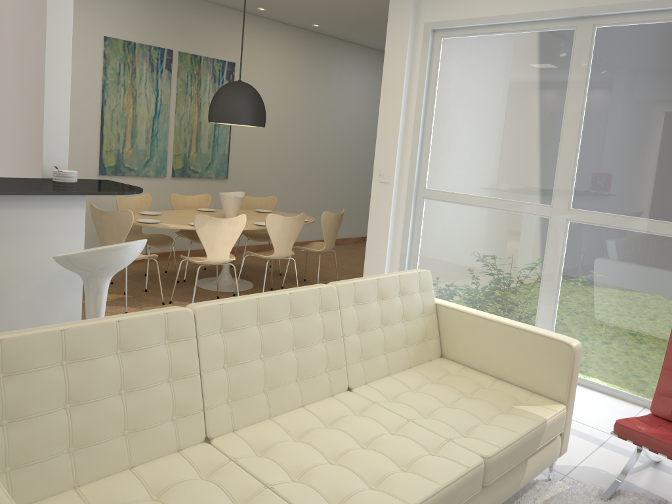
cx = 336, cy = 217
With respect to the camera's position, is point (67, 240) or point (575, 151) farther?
point (575, 151)

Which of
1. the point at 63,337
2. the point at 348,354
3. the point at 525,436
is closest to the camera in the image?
the point at 63,337

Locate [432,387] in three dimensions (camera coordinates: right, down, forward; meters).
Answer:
(0.48, 0.83, 2.85)

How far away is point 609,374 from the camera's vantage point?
413 centimetres

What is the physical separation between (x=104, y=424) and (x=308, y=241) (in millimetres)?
7072

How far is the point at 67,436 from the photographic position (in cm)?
181

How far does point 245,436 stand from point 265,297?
1.81 feet

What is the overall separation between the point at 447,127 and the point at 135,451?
149 inches

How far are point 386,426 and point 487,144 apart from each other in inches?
115

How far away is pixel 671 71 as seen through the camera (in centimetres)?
381

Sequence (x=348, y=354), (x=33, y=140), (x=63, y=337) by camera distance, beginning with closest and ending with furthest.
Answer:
(x=63, y=337) < (x=348, y=354) < (x=33, y=140)

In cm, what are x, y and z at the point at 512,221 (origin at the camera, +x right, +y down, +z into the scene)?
(140, 3, 461)

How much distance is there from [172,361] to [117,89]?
5.09 metres

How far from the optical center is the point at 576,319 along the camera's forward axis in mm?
4282

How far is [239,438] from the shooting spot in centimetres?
220

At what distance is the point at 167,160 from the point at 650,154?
17.1 ft

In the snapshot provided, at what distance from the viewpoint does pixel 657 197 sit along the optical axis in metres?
3.89

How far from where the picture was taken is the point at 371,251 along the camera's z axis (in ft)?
17.8

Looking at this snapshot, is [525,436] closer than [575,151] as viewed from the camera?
Yes

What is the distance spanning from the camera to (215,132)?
7441 millimetres

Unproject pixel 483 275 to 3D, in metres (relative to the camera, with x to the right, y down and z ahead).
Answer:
(1.22, 0.48, 4.80)

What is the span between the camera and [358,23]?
24.9 ft

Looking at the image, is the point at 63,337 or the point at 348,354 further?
the point at 348,354
